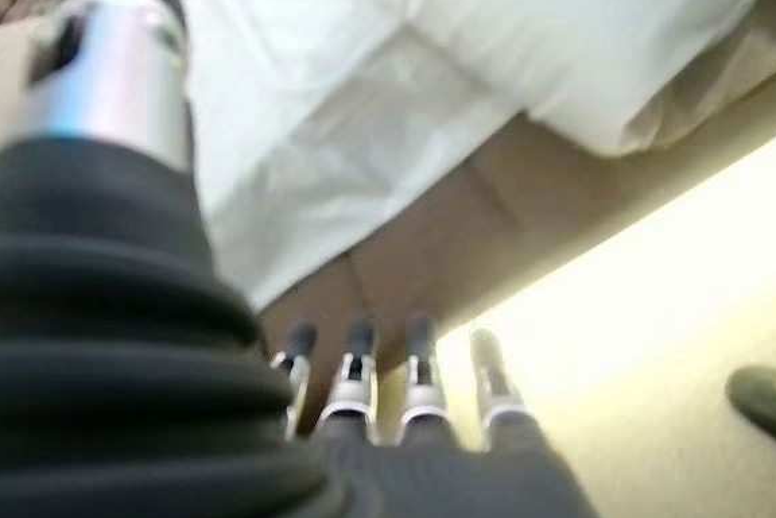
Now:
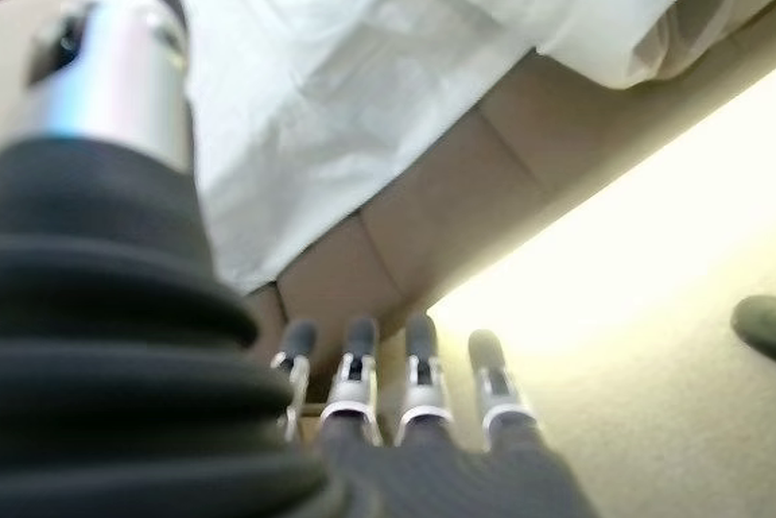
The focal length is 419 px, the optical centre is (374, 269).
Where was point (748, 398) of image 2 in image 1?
[741, 474]
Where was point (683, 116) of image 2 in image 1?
[677, 183]
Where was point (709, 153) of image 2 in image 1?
[704, 215]
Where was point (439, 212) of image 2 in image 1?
[429, 262]
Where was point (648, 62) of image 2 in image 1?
[642, 134]
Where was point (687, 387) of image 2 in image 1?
[679, 457]
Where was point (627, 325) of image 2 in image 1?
[618, 386]
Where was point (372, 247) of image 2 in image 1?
[359, 292]
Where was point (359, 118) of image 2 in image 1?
[350, 164]
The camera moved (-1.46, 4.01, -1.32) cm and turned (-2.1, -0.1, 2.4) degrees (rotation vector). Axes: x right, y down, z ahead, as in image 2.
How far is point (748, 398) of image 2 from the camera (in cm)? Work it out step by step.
Match in image 1: (741, 474)
Lens distortion: too large to triangulate
Depth ≈ 45.8 cm
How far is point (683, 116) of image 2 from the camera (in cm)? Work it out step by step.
Match in image 1: (677, 183)
Lens distortion: too large to triangulate
Depth ≈ 42.1 cm
